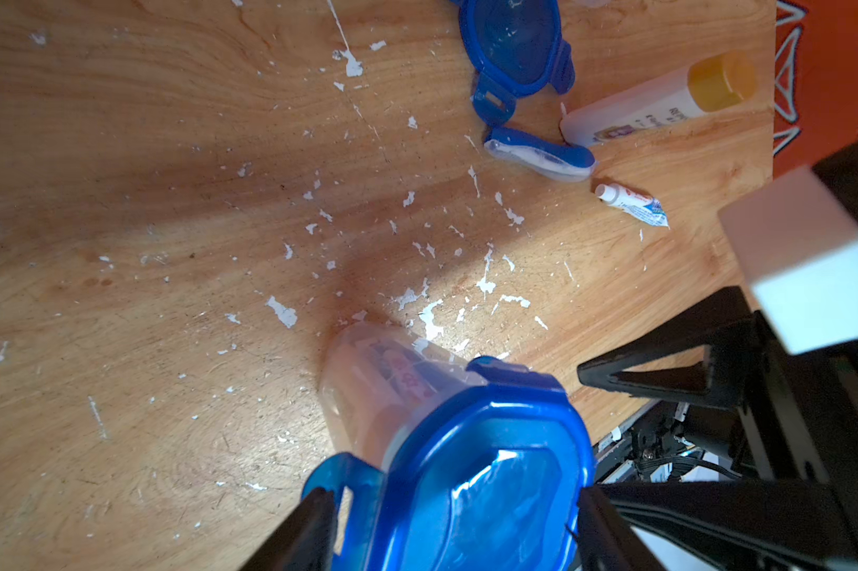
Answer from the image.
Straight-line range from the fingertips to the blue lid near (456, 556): 21 mm.
